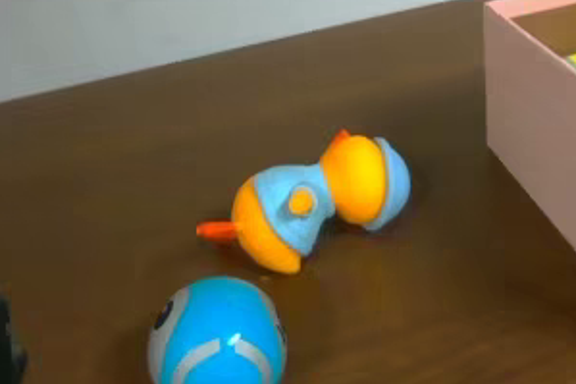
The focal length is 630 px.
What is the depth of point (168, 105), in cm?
54.9
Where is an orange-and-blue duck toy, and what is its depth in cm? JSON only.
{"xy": [351, 188], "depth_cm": 34.6}
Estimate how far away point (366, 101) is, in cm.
50.1
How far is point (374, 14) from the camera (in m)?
0.64
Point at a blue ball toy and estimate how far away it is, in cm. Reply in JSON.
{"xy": [218, 336], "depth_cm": 25.0}
